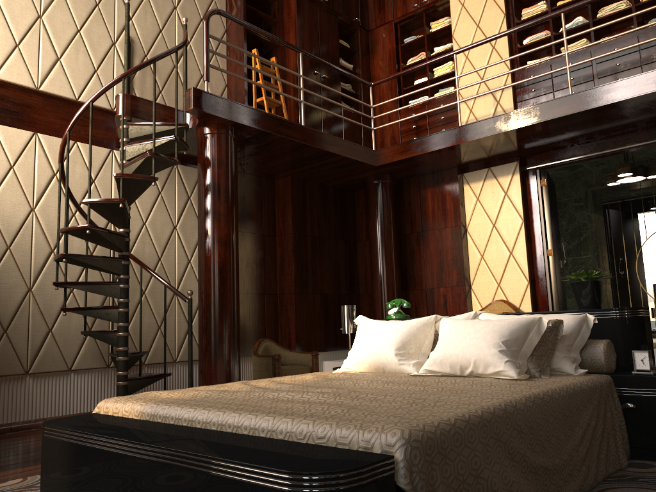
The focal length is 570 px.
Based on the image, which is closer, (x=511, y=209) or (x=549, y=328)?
(x=549, y=328)

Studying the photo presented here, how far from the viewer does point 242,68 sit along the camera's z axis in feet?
18.3

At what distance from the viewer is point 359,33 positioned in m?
6.79

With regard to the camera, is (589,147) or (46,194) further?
(589,147)

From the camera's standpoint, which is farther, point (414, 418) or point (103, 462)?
point (103, 462)

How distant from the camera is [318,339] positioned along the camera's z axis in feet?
19.4

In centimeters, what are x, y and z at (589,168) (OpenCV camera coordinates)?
(296, -88, 643)

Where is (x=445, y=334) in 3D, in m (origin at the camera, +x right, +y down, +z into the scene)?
(0.53, 0.40, 2.57)

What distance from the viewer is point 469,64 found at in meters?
5.92

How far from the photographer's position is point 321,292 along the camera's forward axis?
6034 mm

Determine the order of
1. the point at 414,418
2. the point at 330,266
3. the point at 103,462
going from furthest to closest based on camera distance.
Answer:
the point at 330,266, the point at 103,462, the point at 414,418

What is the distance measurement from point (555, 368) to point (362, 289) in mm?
4030

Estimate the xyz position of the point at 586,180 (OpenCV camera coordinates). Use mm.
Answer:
(2996, -754, 6584)

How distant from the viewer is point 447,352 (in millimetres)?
2491

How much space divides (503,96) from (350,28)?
7.12 ft

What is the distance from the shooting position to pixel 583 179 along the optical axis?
660 centimetres

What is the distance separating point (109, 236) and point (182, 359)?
1.52 m

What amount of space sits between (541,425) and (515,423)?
196 millimetres

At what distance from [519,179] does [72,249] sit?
13.1ft

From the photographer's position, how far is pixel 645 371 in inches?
97.6

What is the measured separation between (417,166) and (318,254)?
138cm

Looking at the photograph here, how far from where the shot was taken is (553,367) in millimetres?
2508

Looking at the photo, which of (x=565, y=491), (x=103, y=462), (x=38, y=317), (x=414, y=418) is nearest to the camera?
(x=414, y=418)
